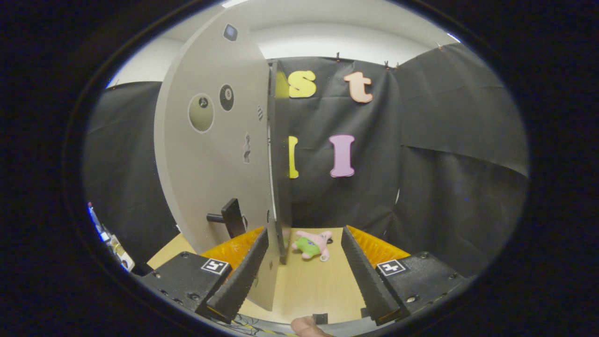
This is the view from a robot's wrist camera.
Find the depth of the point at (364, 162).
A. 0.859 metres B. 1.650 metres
A
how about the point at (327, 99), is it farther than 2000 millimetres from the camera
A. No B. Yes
A
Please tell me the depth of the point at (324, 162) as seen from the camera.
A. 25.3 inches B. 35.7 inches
B
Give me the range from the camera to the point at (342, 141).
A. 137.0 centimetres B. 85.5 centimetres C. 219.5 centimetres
B
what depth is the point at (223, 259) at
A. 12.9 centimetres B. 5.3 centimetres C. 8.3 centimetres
C
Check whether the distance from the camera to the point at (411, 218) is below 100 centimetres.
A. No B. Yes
B
